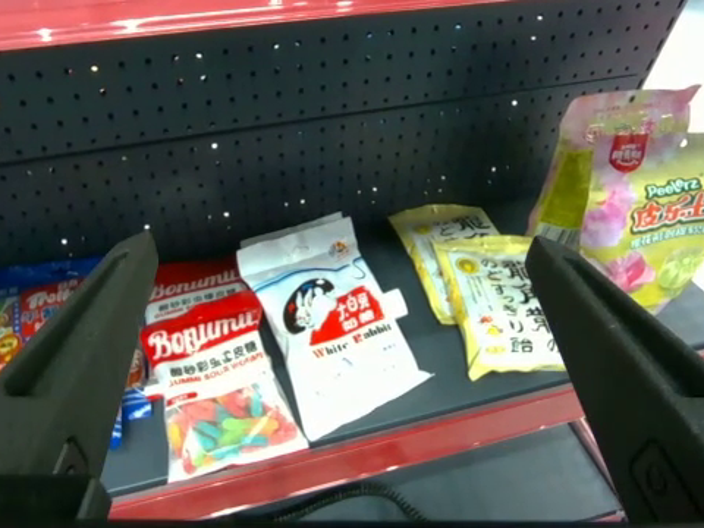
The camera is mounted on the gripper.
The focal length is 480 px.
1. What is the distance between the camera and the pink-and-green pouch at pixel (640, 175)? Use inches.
19.6 inches from the camera.
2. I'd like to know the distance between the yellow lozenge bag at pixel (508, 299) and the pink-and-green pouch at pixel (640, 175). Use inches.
roughly 6.9 inches
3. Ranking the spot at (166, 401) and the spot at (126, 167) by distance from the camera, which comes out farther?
the spot at (126, 167)
